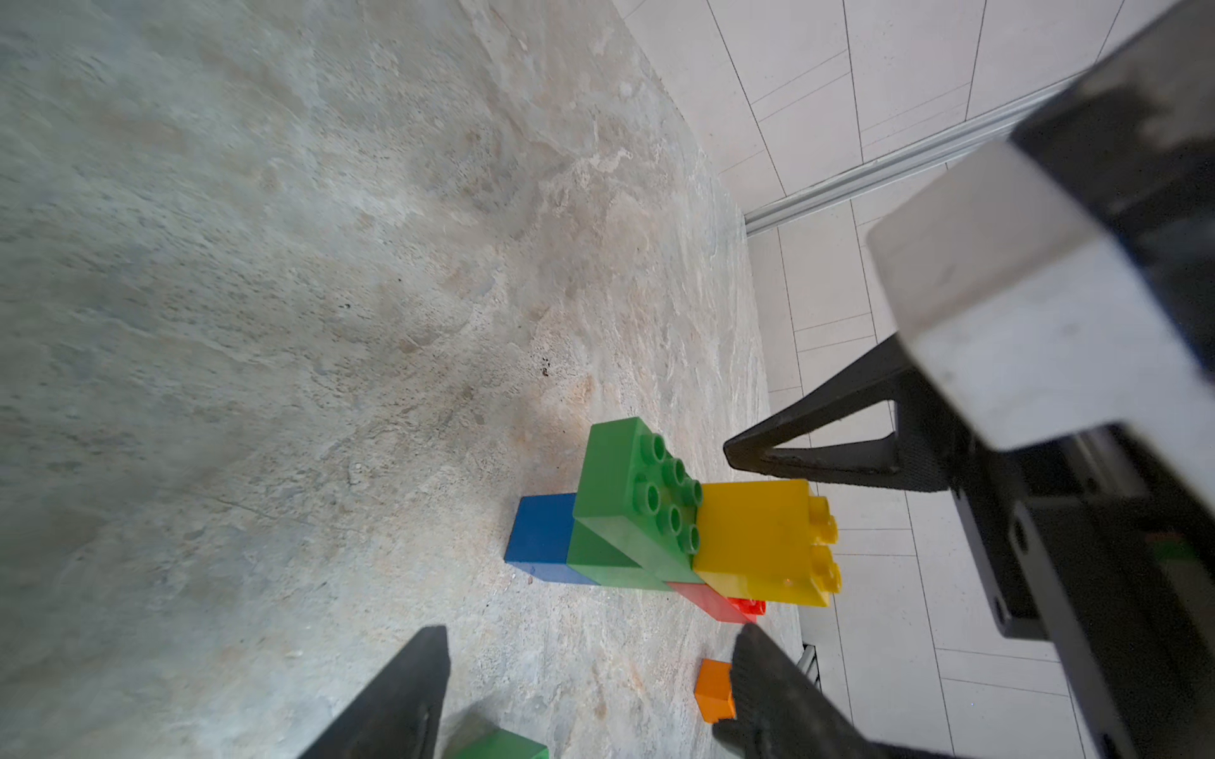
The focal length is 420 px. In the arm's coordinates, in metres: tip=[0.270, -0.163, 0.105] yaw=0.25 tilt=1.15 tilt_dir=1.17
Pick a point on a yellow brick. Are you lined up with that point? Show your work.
Yellow brick: pixel (766, 525)
Going straight down, the gripper lands at: (374, 613)
Error right in the picture ≈ 0.063 m
Error up in the picture ≈ 0.025 m
Picture right, in the arm's axes = (cos(yaw), sin(yaw)) = (cos(0.25), sin(0.25)) = (0.969, 0.247)
Picture up, in the arm's axes = (-sin(yaw), cos(yaw)) = (-0.247, 0.969)
Move = error right * picture right + error up * picture up = 0.063 * (0.969, 0.247) + 0.025 * (-0.247, 0.969) = (0.055, 0.040) m
Target = tip + move = (0.270, -0.163) + (0.055, 0.040) = (0.325, -0.123) m
Distance to move = sqrt(0.055^2 + 0.040^2) = 0.068 m
Lined up (within 0.02 m)? 0.068 >= 0.02, so no
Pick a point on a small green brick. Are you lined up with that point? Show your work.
Small green brick: pixel (630, 488)
Going straight down, the gripper lands at: (374, 613)
Error right in the picture ≈ 0.020 m
Error up in the picture ≈ 0.034 m
Picture right, in the arm's axes = (cos(yaw), sin(yaw)) = (cos(0.25), sin(0.25)) = (0.969, 0.247)
Picture up, in the arm's axes = (-sin(yaw), cos(yaw)) = (-0.247, 0.969)
Move = error right * picture right + error up * picture up = 0.020 * (0.969, 0.247) + 0.034 * (-0.247, 0.969) = (0.011, 0.038) m
Target = tip + move = (0.270, -0.163) + (0.011, 0.038) = (0.281, -0.125) m
Distance to move = sqrt(0.011^2 + 0.038^2) = 0.040 m
Lined up (within 0.02 m)? 0.040 >= 0.02, so no
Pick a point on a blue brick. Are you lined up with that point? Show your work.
Blue brick: pixel (538, 546)
Going straight down, the gripper lands at: (374, 613)
Error right in the picture ≈ 0.061 m
Error up in the picture ≈ 0.022 m
Picture right, in the arm's axes = (cos(yaw), sin(yaw)) = (cos(0.25), sin(0.25)) = (0.969, 0.247)
Picture up, in the arm's axes = (-sin(yaw), cos(yaw)) = (-0.247, 0.969)
Move = error right * picture right + error up * picture up = 0.061 * (0.969, 0.247) + 0.022 * (-0.247, 0.969) = (0.054, 0.036) m
Target = tip + move = (0.270, -0.163) + (0.054, 0.036) = (0.324, -0.127) m
Distance to move = sqrt(0.054^2 + 0.036^2) = 0.065 m
Lined up (within 0.02 m)? 0.065 >= 0.02, so no
